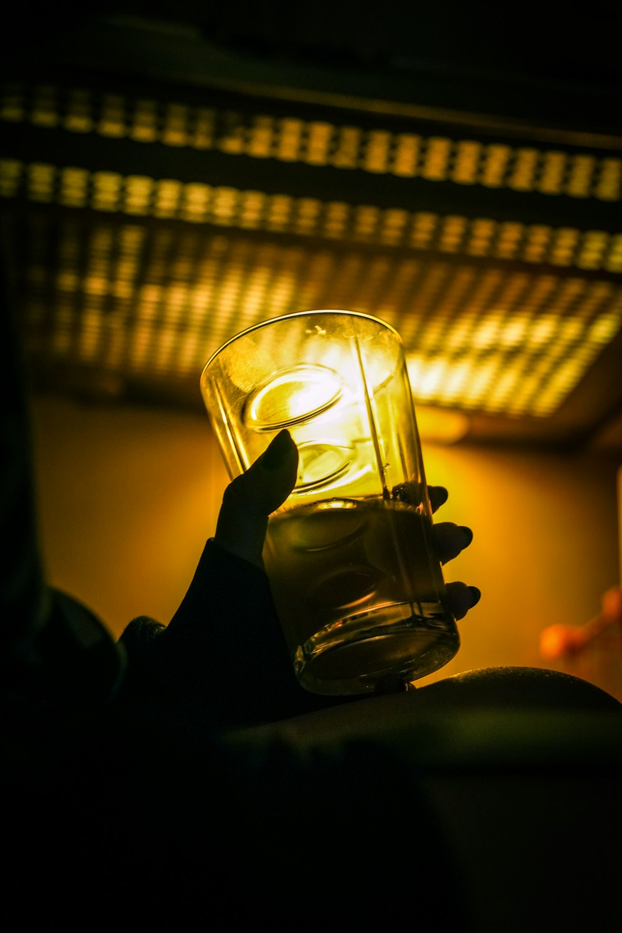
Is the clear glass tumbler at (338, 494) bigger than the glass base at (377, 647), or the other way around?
The clear glass tumbler
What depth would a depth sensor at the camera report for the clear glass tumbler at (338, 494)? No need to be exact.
45 cm
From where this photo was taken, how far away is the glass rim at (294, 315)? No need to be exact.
46 cm
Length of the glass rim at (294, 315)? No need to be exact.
7 cm
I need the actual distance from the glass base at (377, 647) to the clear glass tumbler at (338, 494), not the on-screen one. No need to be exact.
5 cm
